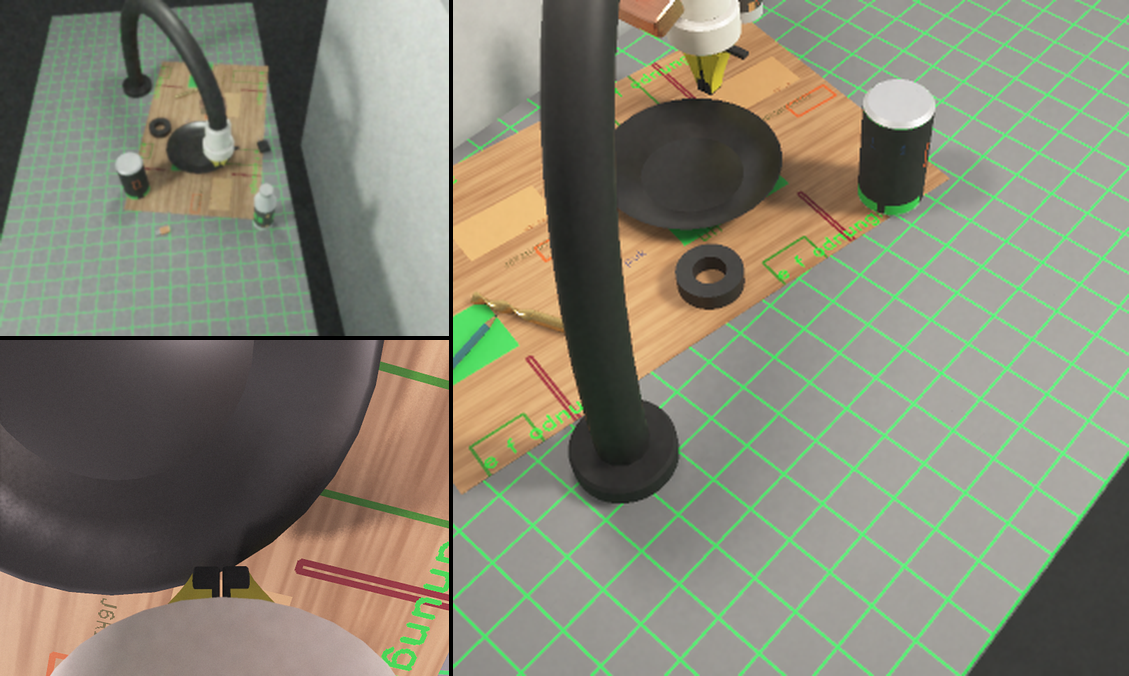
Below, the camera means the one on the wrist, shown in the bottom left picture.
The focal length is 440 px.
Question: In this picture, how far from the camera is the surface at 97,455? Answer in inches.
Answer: It's about 6.6in away.

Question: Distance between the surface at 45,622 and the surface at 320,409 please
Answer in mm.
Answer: It's about 148mm.

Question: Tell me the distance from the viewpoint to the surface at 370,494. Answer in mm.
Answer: Around 177mm.

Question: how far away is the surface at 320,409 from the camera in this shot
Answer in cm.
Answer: Approximately 15.0cm.

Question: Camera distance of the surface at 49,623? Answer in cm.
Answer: That's 19.4cm.

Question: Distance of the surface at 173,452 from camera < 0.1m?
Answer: no

